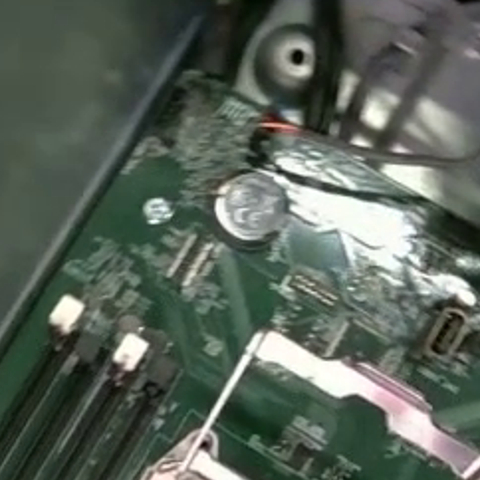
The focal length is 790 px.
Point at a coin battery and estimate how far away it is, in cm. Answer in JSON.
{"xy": [250, 207], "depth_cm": 22.6}
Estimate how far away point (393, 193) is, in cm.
23.3
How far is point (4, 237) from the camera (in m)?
0.190
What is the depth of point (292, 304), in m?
0.230
